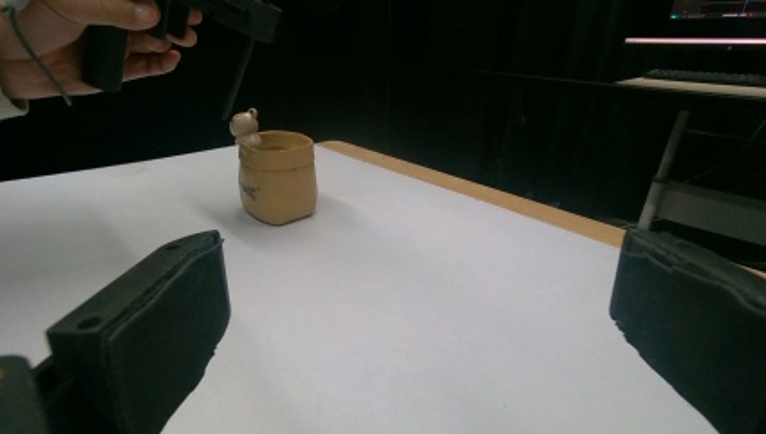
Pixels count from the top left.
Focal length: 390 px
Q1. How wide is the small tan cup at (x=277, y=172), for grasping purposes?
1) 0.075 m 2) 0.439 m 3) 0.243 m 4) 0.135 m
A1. 1

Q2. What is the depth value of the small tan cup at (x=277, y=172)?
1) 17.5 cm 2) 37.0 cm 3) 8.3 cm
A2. 2

